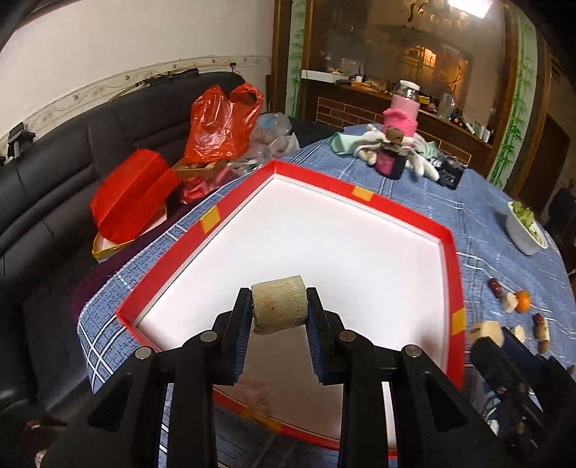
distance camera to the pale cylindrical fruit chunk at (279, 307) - 10 centimeters
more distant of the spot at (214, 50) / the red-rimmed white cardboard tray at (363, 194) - The spot at (214, 50)
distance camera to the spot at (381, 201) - 25 centimeters
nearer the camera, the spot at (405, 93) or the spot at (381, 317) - The spot at (381, 317)
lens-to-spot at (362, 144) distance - 37 centimeters
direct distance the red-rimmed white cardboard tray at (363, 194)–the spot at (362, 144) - 17 centimeters
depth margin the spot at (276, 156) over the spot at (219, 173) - 20 centimeters
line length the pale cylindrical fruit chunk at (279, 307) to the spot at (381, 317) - 12 centimeters
